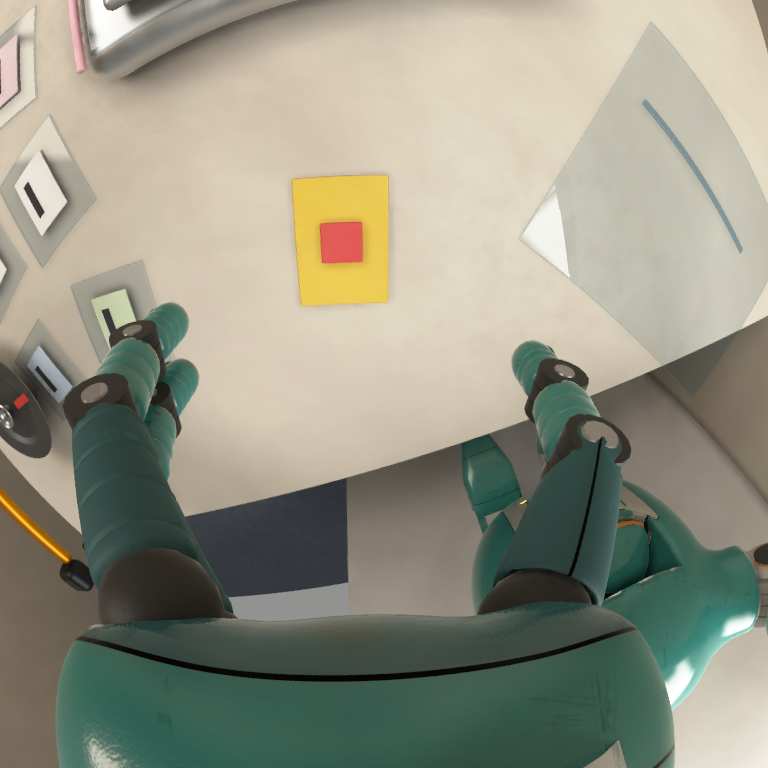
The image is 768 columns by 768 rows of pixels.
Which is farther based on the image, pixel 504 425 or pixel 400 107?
pixel 504 425

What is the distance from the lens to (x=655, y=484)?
82.2 cm

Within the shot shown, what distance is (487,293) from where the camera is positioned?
0.369 metres

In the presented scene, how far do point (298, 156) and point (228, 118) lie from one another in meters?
0.081

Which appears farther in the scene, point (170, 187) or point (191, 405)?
point (191, 405)

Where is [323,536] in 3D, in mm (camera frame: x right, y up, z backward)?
(-313, -788, -1738)

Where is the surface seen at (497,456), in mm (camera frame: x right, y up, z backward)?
(236, -150, -715)

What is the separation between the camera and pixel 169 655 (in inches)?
0.96

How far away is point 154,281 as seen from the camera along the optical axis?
0.326 meters

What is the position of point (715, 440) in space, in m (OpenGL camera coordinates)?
(1.071, -0.183, -0.809)

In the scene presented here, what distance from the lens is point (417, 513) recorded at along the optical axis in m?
1.079

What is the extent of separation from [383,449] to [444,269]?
0.248 meters

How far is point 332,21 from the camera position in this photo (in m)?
0.206

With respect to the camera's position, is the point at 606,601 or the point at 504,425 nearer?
the point at 606,601

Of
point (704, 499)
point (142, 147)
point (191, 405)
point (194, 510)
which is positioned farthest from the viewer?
point (704, 499)

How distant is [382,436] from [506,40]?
48.2cm

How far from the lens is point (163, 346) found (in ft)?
0.321

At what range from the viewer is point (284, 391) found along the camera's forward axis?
416 millimetres

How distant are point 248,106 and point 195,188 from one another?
0.309ft

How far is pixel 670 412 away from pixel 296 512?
1.633 m

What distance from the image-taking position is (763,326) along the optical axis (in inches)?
20.62

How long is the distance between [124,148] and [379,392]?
40.2cm

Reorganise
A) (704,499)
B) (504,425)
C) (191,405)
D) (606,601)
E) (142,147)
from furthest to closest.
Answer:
(704,499), (504,425), (191,405), (606,601), (142,147)
